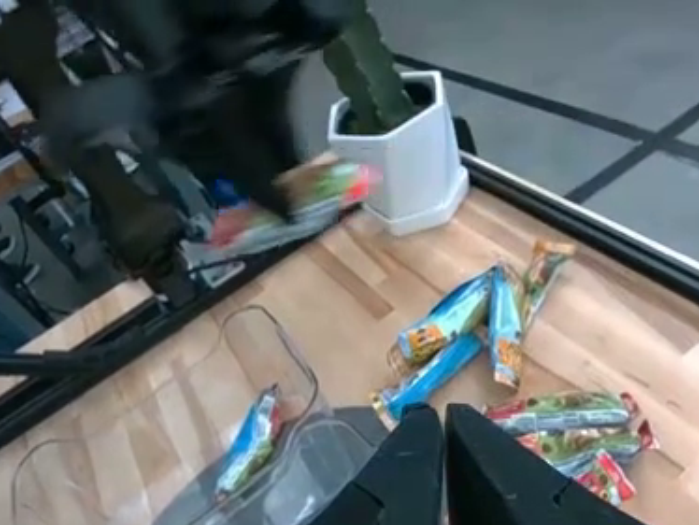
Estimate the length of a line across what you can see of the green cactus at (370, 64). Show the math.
Actual size ≈ 6.1 cm
Opposite edges: (337, 79), (392, 56)
Apparent size = √((392 - 337)² + (79 - 56)²) = 60 px
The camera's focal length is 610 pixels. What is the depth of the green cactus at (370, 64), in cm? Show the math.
Distance from the camera = focal length × actual size / apparent size = 610 × 6.1 / 60 = 62.0 cm
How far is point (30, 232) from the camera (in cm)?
257.2
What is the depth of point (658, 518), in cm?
41.2
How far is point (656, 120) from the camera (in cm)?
213.7
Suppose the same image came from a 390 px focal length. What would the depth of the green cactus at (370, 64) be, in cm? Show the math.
Distance from the camera = focal length × actual size / apparent size = 390 × 6.1 / 60 = 39.6 cm
